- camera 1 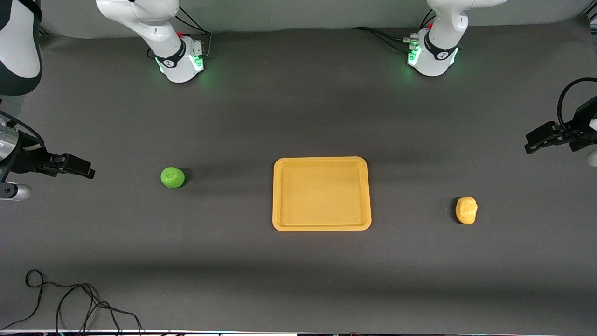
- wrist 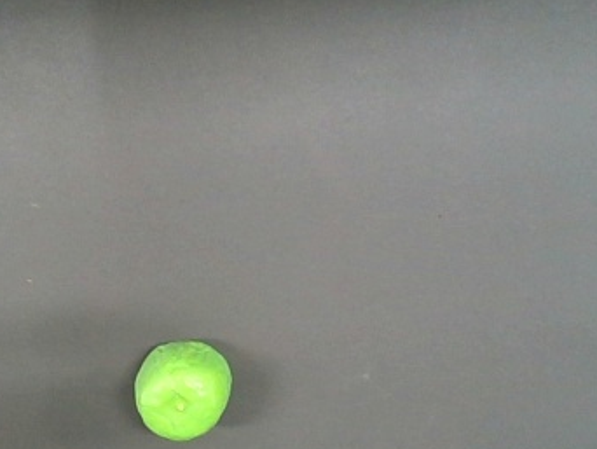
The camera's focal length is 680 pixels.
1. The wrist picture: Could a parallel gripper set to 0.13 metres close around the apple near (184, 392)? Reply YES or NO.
YES
